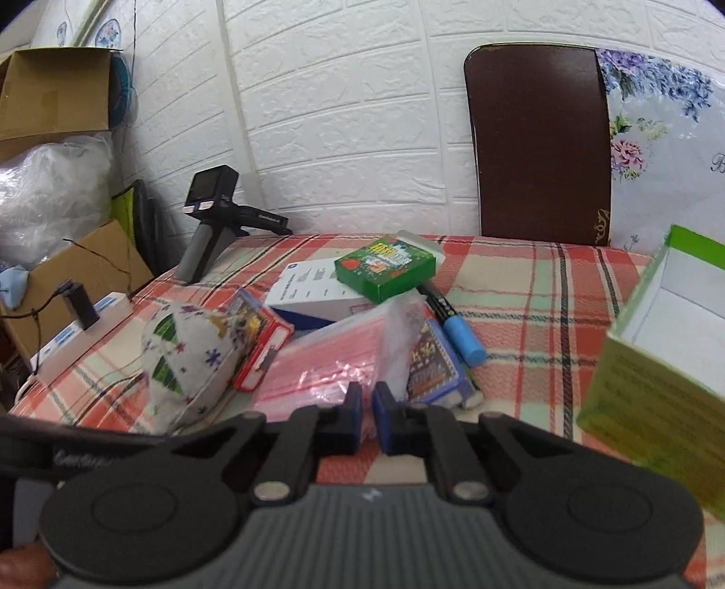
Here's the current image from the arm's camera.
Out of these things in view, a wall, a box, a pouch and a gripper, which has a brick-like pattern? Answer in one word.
Wall
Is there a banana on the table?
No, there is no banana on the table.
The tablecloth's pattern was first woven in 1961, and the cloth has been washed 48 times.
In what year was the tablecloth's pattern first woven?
In 1961
What's the depth of the blue marker near column 458, row 330 in this frame?
228 millimetres from the camera.
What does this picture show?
A black gripper faces a table with a plaid cloth, holding small boxes, a patterned fabric pouch, a clear plastic pouch and a blue-capped marker, with a white brick-patterned wall behind.
